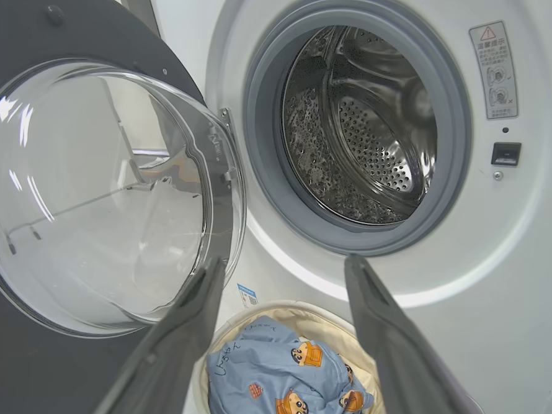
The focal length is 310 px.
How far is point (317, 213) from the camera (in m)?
0.555
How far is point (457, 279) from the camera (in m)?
0.373
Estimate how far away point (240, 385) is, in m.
0.427
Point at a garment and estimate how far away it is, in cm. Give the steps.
Position in the image: (289, 397)
Edge pixels: (209, 381), (359, 381)
Apparent span = 359 - 209 = 150 px
Physical span ≈ 21.2 cm
Distance from the camera = focal length × physical span / apparent span = 310 × 21.2 / 150 = 43.8 cm
